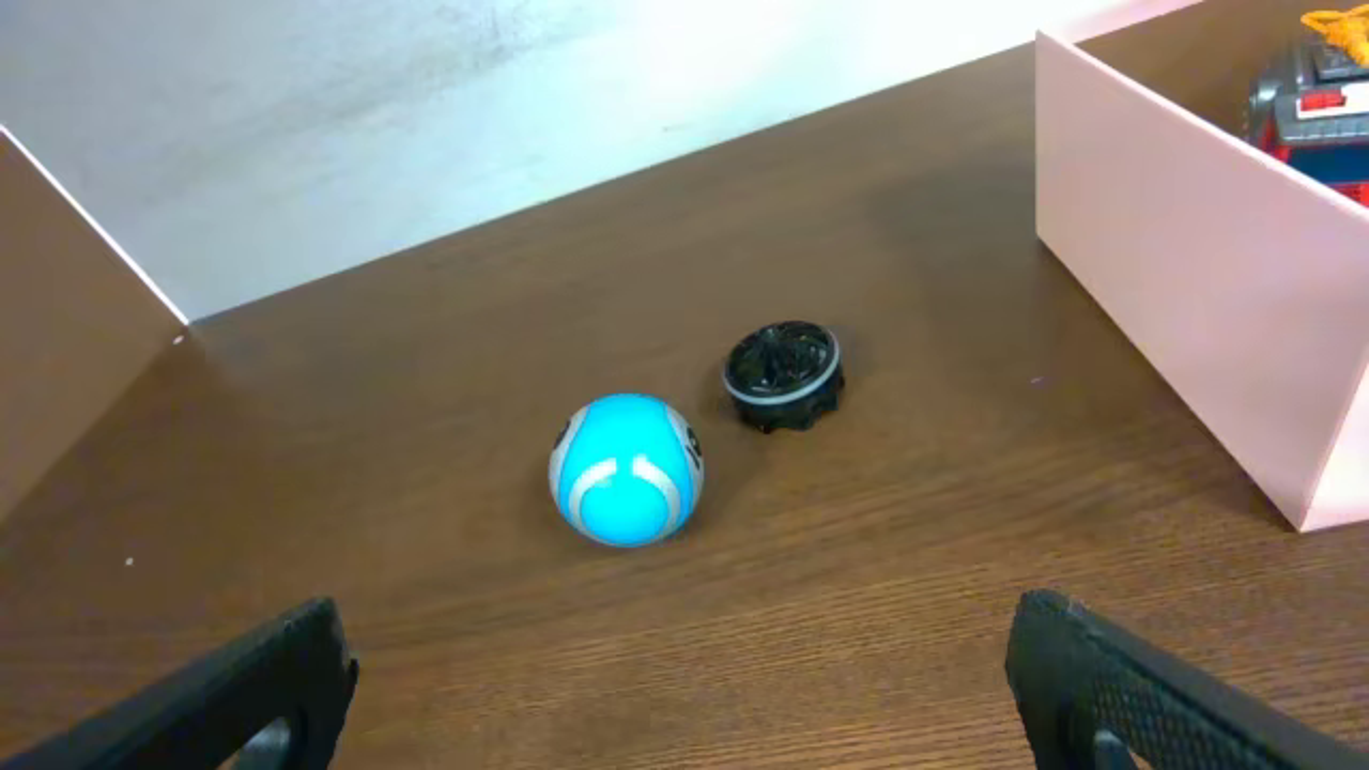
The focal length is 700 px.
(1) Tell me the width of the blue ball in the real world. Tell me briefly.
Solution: The breadth of the blue ball is about 5.7cm.
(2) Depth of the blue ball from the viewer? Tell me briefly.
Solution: The blue ball appears at a camera distance of 25.0cm.
